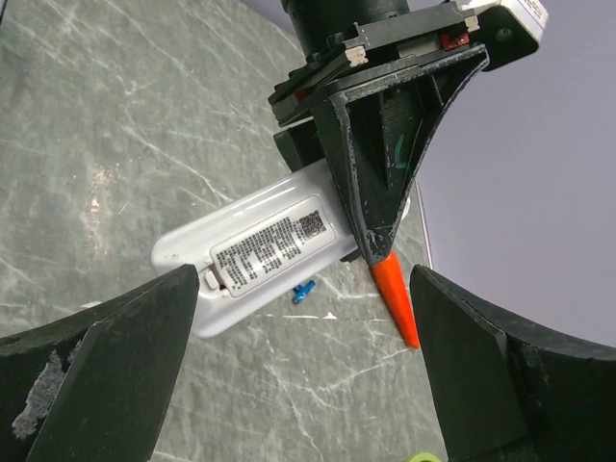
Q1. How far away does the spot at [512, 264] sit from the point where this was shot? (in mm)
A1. 675 mm

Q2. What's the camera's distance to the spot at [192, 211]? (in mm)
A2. 440 mm

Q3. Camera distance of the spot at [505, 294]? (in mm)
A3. 674 mm

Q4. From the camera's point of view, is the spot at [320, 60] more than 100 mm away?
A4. yes

